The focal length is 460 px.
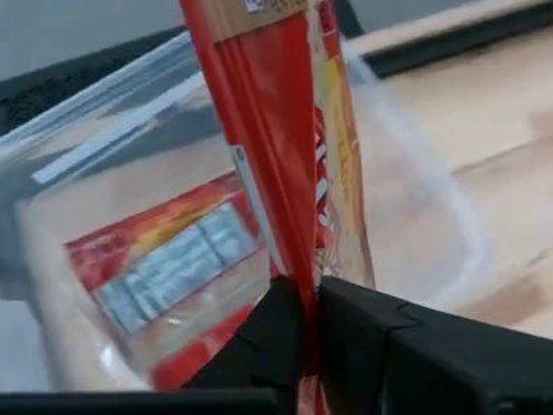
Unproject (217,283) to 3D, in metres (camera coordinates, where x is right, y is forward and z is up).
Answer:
(-0.047, 0.362, -0.060)

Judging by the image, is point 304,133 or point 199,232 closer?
point 304,133

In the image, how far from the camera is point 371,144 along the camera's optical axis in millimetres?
416

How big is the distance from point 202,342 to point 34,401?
0.33 m

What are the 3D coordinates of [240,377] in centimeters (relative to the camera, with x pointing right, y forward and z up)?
(-0.5, 6.0, -2.3)

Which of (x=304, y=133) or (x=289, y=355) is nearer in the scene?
(x=289, y=355)

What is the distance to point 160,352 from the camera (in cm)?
34.2

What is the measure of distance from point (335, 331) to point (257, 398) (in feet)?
0.16

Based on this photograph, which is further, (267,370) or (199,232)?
(199,232)

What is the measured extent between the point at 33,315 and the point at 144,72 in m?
0.23

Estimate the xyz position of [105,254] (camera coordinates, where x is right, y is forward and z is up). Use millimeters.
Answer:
(-139, 363, -38)

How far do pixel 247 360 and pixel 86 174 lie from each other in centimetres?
36.1

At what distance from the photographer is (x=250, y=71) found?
0.302 feet

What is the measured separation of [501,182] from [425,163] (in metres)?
0.07

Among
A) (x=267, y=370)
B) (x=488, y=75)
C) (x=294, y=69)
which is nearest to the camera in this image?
(x=267, y=370)

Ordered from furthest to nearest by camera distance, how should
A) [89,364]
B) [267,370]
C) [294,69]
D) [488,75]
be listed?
[488,75]
[89,364]
[294,69]
[267,370]

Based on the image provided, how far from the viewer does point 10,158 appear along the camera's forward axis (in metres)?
0.39

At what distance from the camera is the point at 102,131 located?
401mm

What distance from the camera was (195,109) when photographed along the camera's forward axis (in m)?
0.42

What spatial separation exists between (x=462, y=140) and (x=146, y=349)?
0.33 metres

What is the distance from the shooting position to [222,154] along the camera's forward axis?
40.2 cm

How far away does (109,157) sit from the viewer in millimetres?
393

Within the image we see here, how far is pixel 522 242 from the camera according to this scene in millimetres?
393
